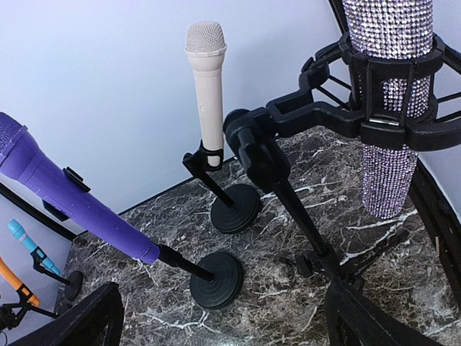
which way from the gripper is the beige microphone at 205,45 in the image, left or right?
left

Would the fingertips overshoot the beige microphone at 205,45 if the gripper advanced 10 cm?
no

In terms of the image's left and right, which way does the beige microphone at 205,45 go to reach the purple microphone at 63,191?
left

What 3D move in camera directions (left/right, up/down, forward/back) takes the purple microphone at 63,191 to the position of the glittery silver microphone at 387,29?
right: 20.8 cm / up: 7.0 cm / back: 12.4 cm

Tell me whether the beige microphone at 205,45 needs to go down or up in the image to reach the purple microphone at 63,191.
down

